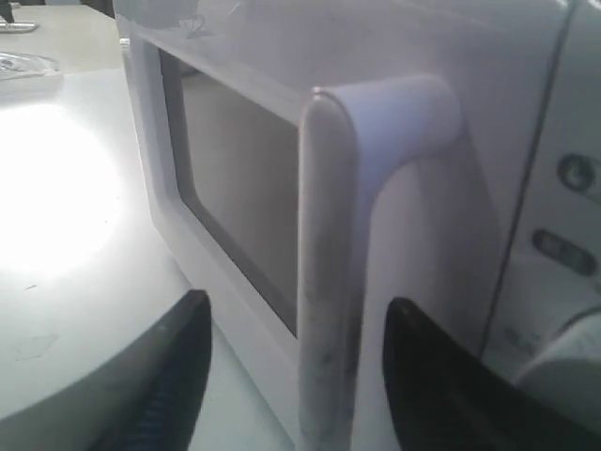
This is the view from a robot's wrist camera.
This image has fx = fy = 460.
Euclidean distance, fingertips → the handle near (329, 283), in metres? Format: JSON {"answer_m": 0.019}
